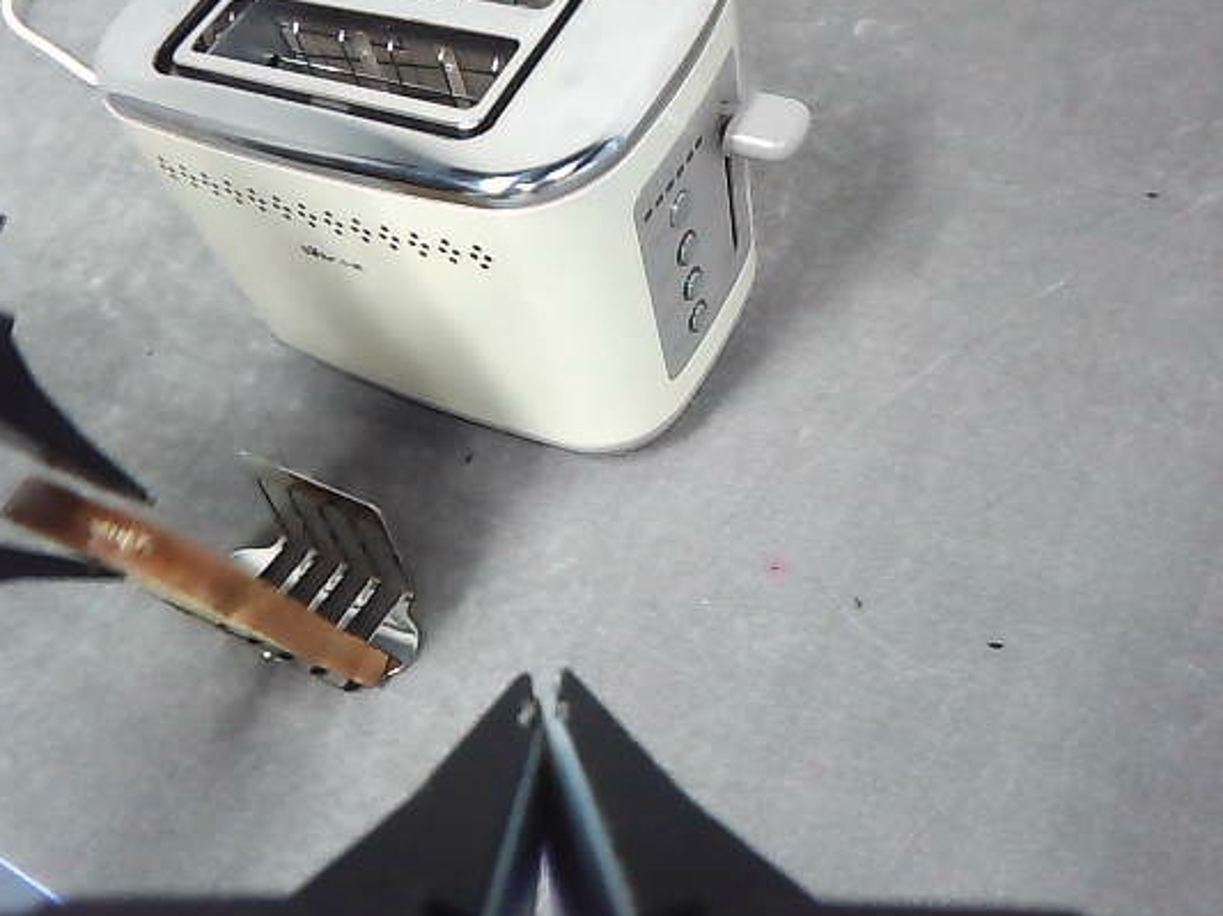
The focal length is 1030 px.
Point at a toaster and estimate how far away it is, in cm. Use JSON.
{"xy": [464, 168], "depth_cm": 33.8}
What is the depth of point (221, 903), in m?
0.058
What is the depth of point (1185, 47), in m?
0.529
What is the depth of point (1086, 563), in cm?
41.3
